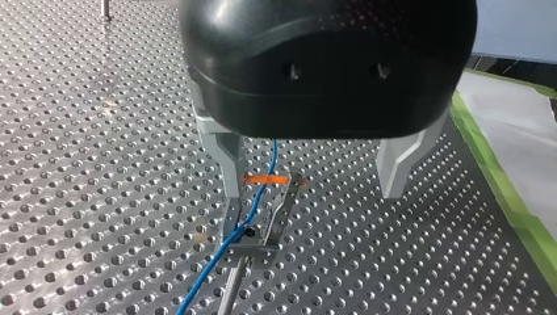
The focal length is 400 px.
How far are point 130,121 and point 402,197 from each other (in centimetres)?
31.5

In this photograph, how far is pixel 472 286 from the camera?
38.0 centimetres

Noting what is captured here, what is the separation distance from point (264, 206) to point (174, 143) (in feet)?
0.398

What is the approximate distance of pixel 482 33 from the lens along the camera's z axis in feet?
2.766

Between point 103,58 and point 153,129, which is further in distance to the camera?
point 103,58

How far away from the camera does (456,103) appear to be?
0.685m

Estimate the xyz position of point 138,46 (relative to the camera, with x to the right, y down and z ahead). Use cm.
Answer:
(-20.3, -17.3, 56.2)

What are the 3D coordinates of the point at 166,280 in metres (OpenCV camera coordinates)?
(-0.090, 0.085, 0.307)

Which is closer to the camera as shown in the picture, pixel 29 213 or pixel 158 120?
pixel 29 213

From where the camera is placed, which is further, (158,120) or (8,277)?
(158,120)

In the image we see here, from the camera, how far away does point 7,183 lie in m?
0.337

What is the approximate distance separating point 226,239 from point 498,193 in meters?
0.434

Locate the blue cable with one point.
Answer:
[220,252]

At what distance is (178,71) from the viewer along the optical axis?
0.538 m

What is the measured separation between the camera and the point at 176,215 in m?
0.356

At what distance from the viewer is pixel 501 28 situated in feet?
2.788

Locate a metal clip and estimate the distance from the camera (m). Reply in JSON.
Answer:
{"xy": [280, 217], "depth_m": 0.193}

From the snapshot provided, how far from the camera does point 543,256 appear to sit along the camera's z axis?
439 millimetres

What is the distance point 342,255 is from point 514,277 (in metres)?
0.182
